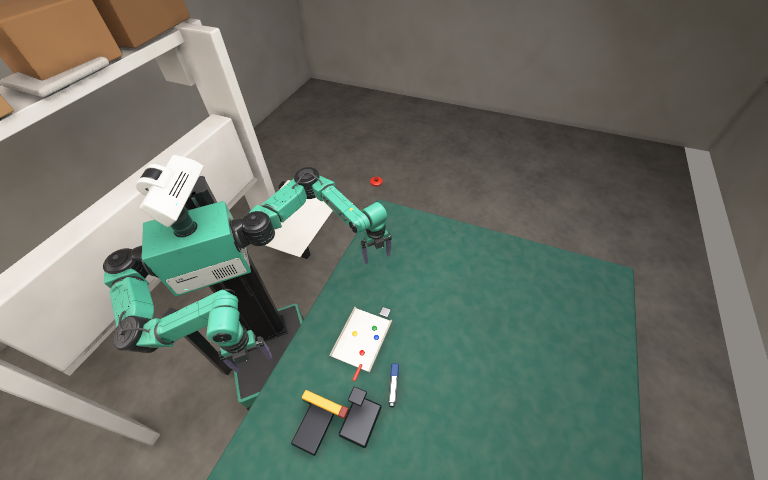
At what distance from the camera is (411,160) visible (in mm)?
3284

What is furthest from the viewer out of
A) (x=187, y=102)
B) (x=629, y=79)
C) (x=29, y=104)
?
(x=629, y=79)

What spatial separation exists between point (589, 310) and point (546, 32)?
2744 millimetres

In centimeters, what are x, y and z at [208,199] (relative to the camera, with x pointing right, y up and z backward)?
(-58.5, 13.5, -117.7)

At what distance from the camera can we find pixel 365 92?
4.12m

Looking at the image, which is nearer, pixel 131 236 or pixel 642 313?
pixel 131 236

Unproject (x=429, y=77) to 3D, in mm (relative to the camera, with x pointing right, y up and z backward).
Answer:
(489, 1747, -3797)

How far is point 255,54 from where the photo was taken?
11.217ft

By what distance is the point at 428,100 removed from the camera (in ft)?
13.03

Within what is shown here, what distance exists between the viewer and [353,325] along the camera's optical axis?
141.3 centimetres

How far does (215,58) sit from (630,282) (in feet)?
6.70

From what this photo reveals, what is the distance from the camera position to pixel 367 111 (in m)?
3.85

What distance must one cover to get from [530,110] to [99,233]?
3703 millimetres

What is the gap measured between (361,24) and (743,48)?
3224 millimetres

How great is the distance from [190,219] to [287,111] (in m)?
3.17

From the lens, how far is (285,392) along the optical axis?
49.65 inches

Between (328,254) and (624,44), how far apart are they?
9.837 feet

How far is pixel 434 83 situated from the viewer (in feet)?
12.54

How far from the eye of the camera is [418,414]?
1206 mm

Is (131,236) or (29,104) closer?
(29,104)

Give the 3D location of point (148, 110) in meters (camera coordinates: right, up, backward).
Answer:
(-1.731, 0.952, -2.596)

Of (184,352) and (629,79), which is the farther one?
(629,79)

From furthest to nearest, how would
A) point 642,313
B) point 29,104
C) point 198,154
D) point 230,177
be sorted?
point 642,313
point 230,177
point 198,154
point 29,104
